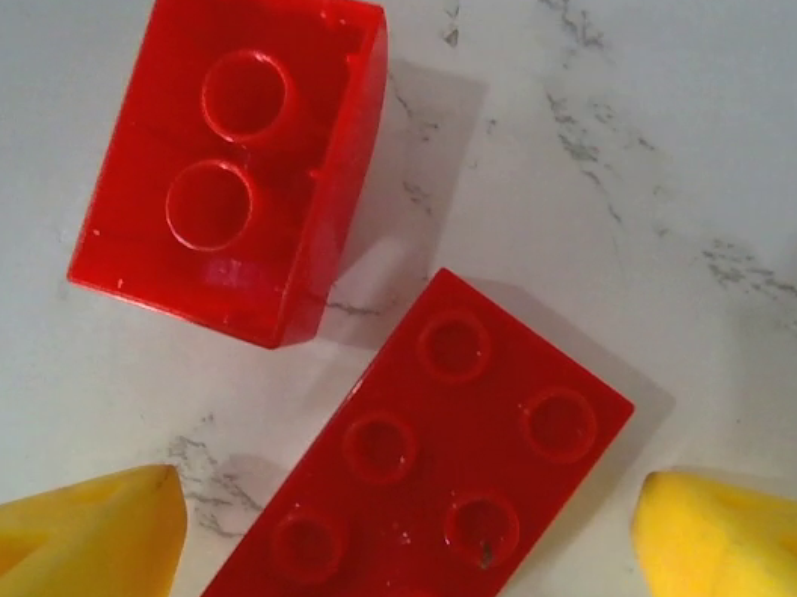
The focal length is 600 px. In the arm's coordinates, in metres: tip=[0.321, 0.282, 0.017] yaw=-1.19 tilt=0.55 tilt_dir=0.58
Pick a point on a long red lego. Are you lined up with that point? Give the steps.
Long red lego: at (426, 478)
Spot straight below the gripper: (414, 500)
Offset right in the picture ≈ 0.004 m
Offset up in the picture ≈ 0.007 m
Picture right, in the arm's axes = (cos(yaw), sin(yaw)) = (cos(-1.19), sin(-1.19)) = (0.372, -0.928)
Picture up, in the arm's axes = (-sin(yaw), cos(yaw)) = (0.928, 0.372)
Move = offset right × picture right + offset up × picture up = 0.004 × (0.372, -0.928) + 0.007 × (0.928, 0.372) = (0.008, -0.001) m
Target = tip + move = (0.321, 0.282) + (0.008, -0.001) = (0.329, 0.281) m
Distance to move = √(0.008² + (-0.001)²) = 0.008 m
Lined up (within 0.02 m)? 0.008 < 0.02, so yes
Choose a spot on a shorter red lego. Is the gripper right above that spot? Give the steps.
Shorter red lego: at (239, 146)
Spot straight below the gripper: (414, 500)
Offset right in the picture ≈ -0.022 m
Offset up in the picture ≈ 0.052 m
Picture right, in the arm's axes = (cos(yaw), sin(yaw)) = (cos(-1.19), sin(-1.19)) = (0.372, -0.928)
Picture up, in the arm's axes = (-sin(yaw), cos(yaw)) = (0.928, 0.372)
Move = offset right × picture right + offset up × picture up = -0.022 × (0.372, -0.928) + 0.052 × (0.928, 0.372) = (0.040, 0.040) m
Target = tip + move = (0.321, 0.282) + (0.040, 0.040) = (0.361, 0.322) m
Distance to move = √(0.040² + 0.040²) = 0.057 m
Lined up (within 0.02 m)? 0.057 ≥ 0.02, so no
